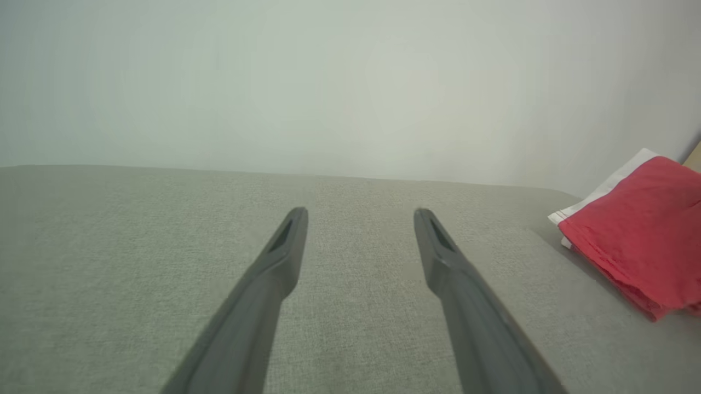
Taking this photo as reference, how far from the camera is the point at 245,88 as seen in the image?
0.48 metres

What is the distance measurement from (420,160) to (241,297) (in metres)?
0.63

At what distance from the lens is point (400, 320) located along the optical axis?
20.6 cm

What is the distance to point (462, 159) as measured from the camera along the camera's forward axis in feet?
2.23

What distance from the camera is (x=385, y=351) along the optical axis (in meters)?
0.18

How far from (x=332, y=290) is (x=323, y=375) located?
66 millimetres

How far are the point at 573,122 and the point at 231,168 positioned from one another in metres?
0.89

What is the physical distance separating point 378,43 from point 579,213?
434 millimetres

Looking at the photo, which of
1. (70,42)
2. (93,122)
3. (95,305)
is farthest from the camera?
(93,122)

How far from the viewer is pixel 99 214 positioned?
248 millimetres

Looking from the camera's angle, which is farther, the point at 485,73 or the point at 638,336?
the point at 485,73

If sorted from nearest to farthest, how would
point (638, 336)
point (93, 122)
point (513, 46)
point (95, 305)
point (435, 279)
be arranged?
point (435, 279) < point (95, 305) < point (638, 336) < point (93, 122) < point (513, 46)

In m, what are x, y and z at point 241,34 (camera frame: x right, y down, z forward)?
(-0.182, -0.290, 0.437)

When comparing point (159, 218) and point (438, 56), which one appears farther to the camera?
point (438, 56)

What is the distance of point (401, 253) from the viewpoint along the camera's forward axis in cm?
27.2

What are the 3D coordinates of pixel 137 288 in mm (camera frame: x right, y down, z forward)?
(-155, 60, 187)

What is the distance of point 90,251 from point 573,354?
407 mm

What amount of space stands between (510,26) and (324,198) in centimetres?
55.6

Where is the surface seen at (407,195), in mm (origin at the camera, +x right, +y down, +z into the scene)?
(85, -17, 397)

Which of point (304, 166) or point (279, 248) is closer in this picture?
point (279, 248)

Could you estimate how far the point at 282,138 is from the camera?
543mm

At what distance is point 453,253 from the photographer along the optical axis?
8.0cm

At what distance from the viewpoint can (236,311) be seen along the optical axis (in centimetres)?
6.5
